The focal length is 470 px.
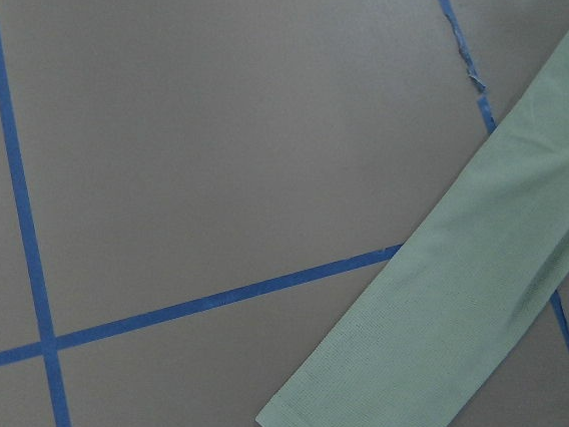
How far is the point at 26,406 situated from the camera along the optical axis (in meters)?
0.29

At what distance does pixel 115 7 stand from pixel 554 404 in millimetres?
430

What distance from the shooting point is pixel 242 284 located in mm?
320

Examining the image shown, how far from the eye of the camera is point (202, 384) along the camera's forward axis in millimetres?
305

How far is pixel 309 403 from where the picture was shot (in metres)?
0.31

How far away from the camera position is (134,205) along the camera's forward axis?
318 millimetres

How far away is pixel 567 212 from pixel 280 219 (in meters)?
0.22

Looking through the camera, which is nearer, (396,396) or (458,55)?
(396,396)

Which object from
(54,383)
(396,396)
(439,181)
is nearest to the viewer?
(54,383)

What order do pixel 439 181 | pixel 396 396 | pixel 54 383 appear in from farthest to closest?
pixel 439 181, pixel 396 396, pixel 54 383

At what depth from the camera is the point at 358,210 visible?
34.0cm

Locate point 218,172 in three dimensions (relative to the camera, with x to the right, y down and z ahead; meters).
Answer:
(-0.047, -0.029, 0.330)

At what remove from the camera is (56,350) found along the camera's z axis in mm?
296

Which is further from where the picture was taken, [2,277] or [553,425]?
[553,425]

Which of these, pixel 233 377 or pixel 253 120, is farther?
pixel 253 120

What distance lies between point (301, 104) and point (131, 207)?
143 millimetres

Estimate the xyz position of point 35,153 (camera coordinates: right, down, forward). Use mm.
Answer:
(-169, -40, 315)

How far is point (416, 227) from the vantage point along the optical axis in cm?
34.5

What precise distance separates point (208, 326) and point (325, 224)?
0.11 meters

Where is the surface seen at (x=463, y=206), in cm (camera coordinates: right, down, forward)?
(13.4, -0.5, 35.1)

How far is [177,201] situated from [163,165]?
2.7cm

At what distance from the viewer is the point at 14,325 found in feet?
0.97

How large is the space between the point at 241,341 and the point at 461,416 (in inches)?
6.42
